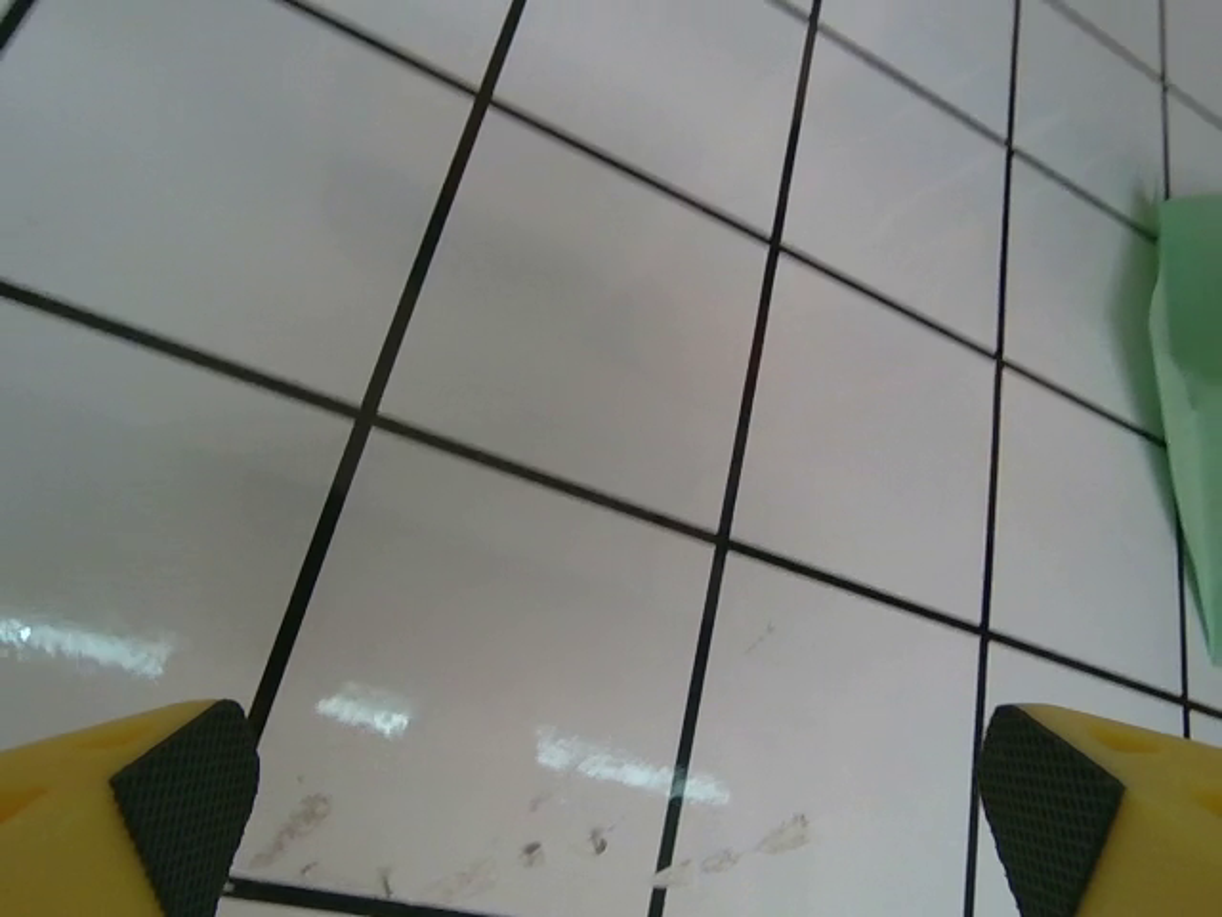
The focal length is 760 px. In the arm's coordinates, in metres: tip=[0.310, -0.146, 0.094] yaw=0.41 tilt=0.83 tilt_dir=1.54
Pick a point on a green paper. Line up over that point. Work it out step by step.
Green paper: at (1186, 310)
Spot straight below the gripper: (450, 709)
Gap right in the image ≈ 0.295 m
Gap up in the image ≈ 0.153 m
Image right, in the arm's axes = (cos(yaw), sin(yaw)) = (cos(0.41), sin(0.41)) = (0.917, 0.399)
Image up, in the arm's axes = (-sin(yaw), cos(yaw)) = (-0.399, 0.917)
Move = gap right × image right + gap up × image up = 0.295 × (0.917, 0.399) + 0.153 × (-0.399, 0.917) = (0.209, 0.258) m
New position = tip + move = (0.310, -0.146) + (0.209, 0.258) = (0.519, 0.112) m
Distance to move = √(0.209² + 0.258²) = 0.332 m
Lined up to begin with (within 0.02 m)? 0.332 ≥ 0.02, so no
